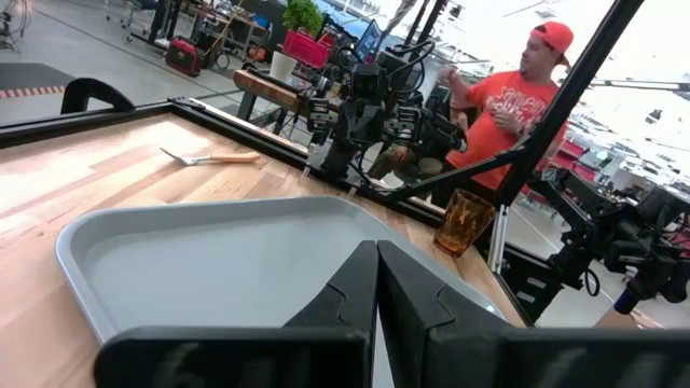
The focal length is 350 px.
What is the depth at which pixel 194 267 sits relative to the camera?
13.75 inches

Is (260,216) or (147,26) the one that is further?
(147,26)

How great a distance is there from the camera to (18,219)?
30.9 centimetres

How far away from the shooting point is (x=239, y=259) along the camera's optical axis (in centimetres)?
39.4

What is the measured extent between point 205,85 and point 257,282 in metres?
5.05

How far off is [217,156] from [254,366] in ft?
2.07

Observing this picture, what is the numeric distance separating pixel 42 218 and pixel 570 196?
0.96 meters

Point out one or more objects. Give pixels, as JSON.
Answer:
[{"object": "orange shirt", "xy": [516, 102]}]

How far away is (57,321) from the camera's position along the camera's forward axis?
0.801ft

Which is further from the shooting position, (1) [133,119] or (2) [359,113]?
(1) [133,119]

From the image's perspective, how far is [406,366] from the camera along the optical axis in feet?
0.24

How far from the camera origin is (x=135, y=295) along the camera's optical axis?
0.947 ft

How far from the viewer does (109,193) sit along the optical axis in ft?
1.31

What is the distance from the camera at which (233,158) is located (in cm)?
64.3

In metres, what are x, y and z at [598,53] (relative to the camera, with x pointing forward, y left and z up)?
(0.658, -0.480, 0.274)

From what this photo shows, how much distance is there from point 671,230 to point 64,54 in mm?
4633

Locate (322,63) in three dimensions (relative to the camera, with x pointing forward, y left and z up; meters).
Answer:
(2.146, 0.150, 0.824)

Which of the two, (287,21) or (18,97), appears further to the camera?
(18,97)
